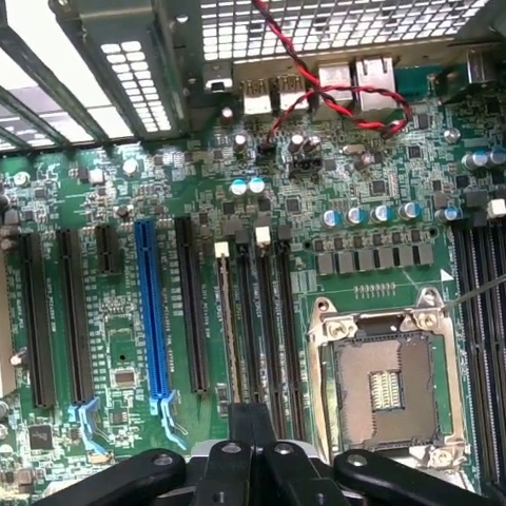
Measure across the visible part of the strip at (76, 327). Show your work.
Real span ≈ 8.8 cm
Edges: (67, 229), (83, 403)
Span in pixels = √((83 − 67)² + (403 − 229)²) = 175 px
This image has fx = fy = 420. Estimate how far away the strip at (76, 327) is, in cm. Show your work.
Depth = focal length × real span / span in pixels = 420 × 8.8 / 175 = 21.1 cm
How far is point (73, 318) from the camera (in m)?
0.21
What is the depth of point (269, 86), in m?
0.21
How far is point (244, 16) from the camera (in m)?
0.15
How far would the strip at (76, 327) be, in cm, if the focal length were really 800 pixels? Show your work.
Depth = focal length × real span / span in pixels = 800 × 8.8 / 175 = 40.2 cm
